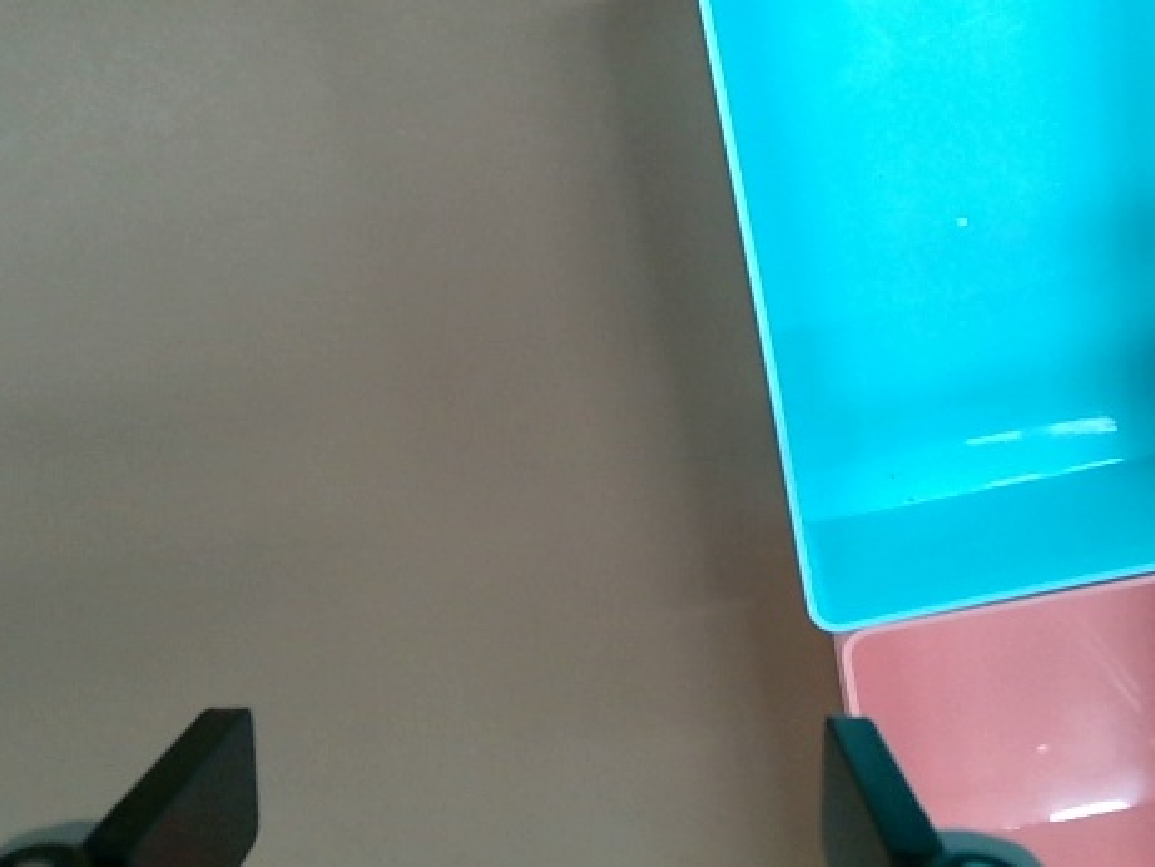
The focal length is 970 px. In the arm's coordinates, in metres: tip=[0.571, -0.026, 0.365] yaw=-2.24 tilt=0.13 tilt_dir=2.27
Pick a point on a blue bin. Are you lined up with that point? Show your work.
Blue bin: at (1015, 68)
Going straight down, the gripper lands at: (602, 328)
Error right in the image: about 0.212 m
Error up in the image: about 0.132 m
Image right, in the arm's axes = (cos(yaw), sin(yaw)) = (cos(-2.24), sin(-2.24)) = (-0.620, -0.784)
Image up, in the arm's axes = (-sin(yaw), cos(yaw)) = (0.784, -0.620)
Move = error right * image right + error up * image up = 0.212 * (-0.620, -0.784) + 0.132 * (0.784, -0.620) = (-0.028, -0.248) m
New position = tip + move = (0.571, -0.026) + (-0.028, -0.248) = (0.543, -0.274) m
Distance to move = sqrt((-0.028)^2 + (-0.248)^2) = 0.250 m
Lined up (within 0.02 m)? 0.250 >= 0.02, so no
